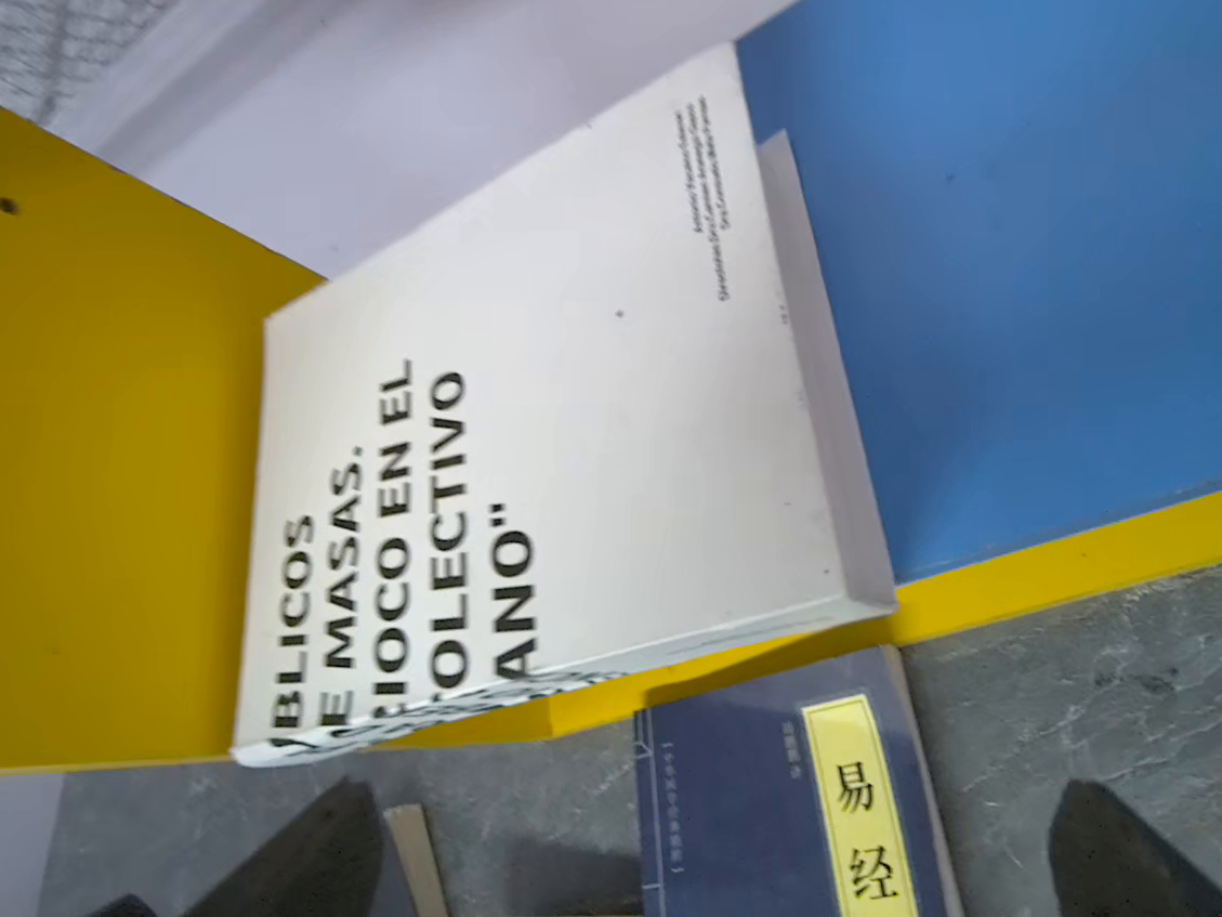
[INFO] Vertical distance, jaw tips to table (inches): 9.7
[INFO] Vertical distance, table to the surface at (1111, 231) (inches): 5.7
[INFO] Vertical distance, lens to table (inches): 13.3
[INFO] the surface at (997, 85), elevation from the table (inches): 5.7
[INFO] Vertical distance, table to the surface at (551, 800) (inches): 0.0
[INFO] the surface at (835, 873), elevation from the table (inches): 0.9
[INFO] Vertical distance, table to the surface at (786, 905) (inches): 1.0
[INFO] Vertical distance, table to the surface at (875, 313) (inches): 5.7
